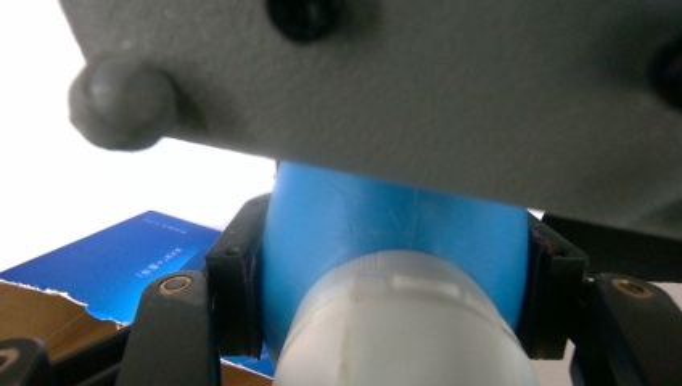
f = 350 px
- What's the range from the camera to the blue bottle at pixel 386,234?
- 86 mm from the camera.
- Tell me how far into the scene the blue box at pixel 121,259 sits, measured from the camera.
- The blue box at pixel 121,259 sits about 283 mm away.
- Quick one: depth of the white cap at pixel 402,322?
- Approximately 67 mm.
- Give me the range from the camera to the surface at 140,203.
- 383 mm from the camera.
